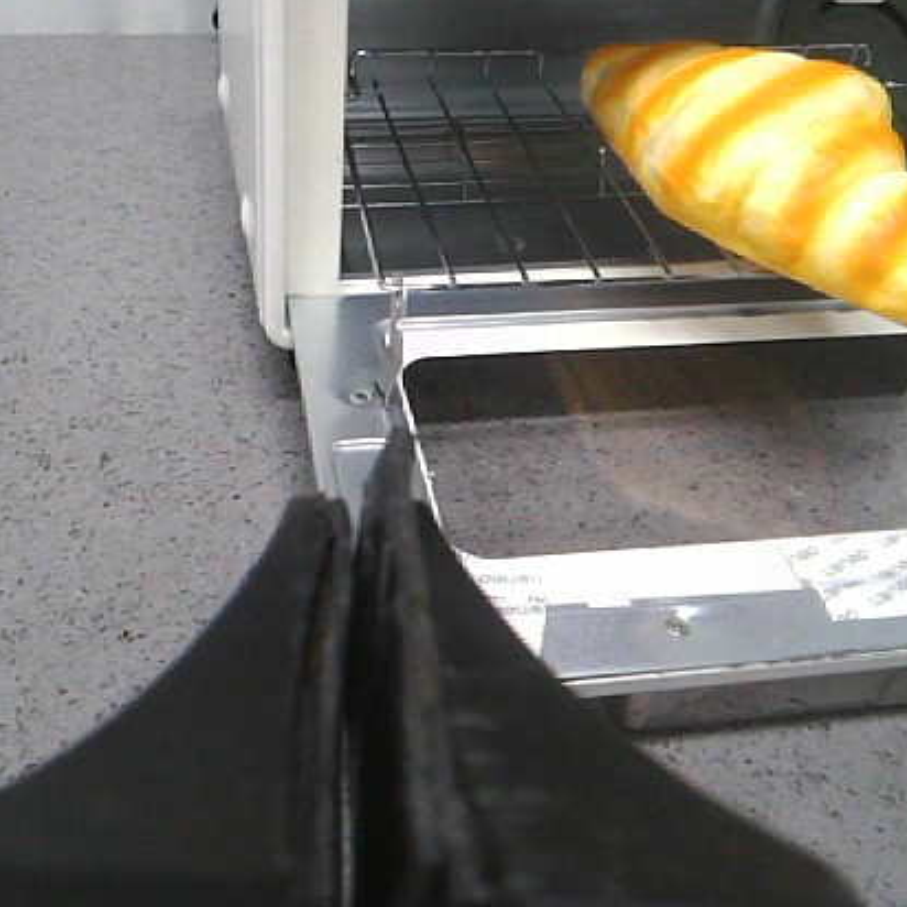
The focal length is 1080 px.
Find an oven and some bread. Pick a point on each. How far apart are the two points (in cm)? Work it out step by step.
Oven: pixel (747, 498), depth: about 35.6 cm
Bread: pixel (767, 148), depth: about 32.5 cm
Gap across the image: about 11.0 cm
Depth gap = 35.6 - 32.5 = 3.1 cm
Distance = sqrt(gap across the image^2 + depth gap^2) = sqrt(11.0^2 + 3.1^2) = 11.4 cm
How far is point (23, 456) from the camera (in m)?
0.361
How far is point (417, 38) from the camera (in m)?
0.562
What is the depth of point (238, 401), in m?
0.391
